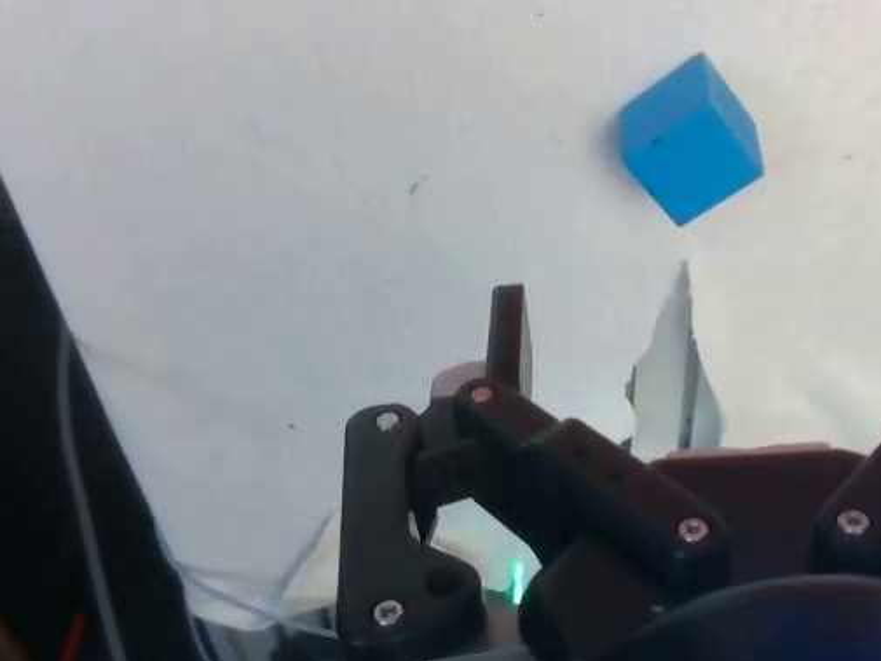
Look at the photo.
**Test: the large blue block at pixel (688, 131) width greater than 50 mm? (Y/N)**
Y

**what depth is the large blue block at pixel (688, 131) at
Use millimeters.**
486

